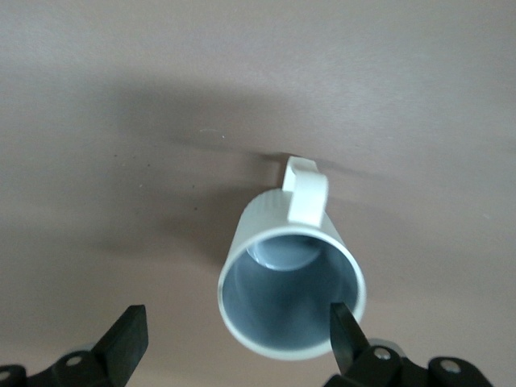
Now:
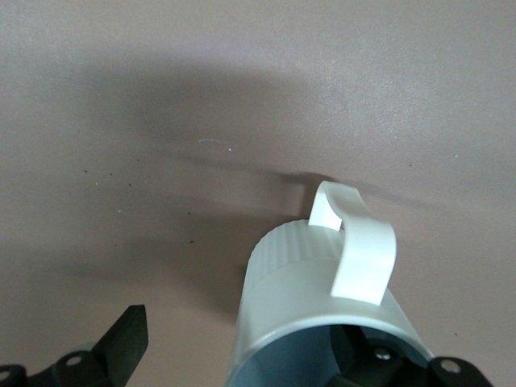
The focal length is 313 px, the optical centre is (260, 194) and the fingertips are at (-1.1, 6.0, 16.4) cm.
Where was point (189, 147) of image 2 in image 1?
[193, 135]
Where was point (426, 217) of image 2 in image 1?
[370, 184]
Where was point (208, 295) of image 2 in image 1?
[209, 251]
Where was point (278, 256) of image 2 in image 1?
[258, 209]
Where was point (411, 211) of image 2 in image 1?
[358, 180]
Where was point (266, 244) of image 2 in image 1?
[250, 205]
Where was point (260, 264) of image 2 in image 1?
[245, 216]
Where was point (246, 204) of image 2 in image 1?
[236, 178]
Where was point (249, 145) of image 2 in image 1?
[237, 133]
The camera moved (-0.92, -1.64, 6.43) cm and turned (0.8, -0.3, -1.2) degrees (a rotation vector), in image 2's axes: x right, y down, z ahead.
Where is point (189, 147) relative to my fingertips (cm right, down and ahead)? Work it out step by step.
In image 1: (193, 135)
Lens distortion: small
Without the rotation = (193, 135) rotated by (-0.8, 0.3, 1.2) degrees = (196, 138)
Disparity in y = 138 - 147 = -9 px, too small to triangulate
Estimated depth ≈ 18.4 cm
Right of the camera = (x - centre x) × depth / focal length = (189 - 260) × 18.4 / 313 = -4.2 cm
Down from the camera = (y - centre y) × depth / focal length = (147 - 194) × 18.4 / 313 = -2.8 cm
Offset = (right, down, depth) - fingertips = (-4.2, -2.8, 18.4) - (-1.1, 6.0, 16.4) = (-3.1, -8.8, 2.0) cm
Between the fingers? no
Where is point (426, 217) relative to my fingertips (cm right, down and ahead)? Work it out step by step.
In image 1: (370, 184)
Lens distortion: small
Without the rotation = (370, 184) rotated by (-0.8, 0.3, 1.2) degrees = (372, 191)
Disparity in x = 372 - 426 = -54 px
Pixels from centre = 372 - 260 = 112 px
Depth = (focal length × move right - pixels from centre × move ahead) / disparity = (313 × (-0.92) - 112 × 6.43) / (-54) = (-287.96 - 720.16) / (-54) = -1008.12 / (-54) = 18.7 cm
Right of the camera ≈ 10.1 cm
Down from the camera ≈ 1.4 cm
Offset = (right, down, depth) - fingertips = (10.1, 1.4, 18.7) - (-1.1, 6.0, 16.4) = (11.2, -4.6, 2.3) cm
Between the fingers? no
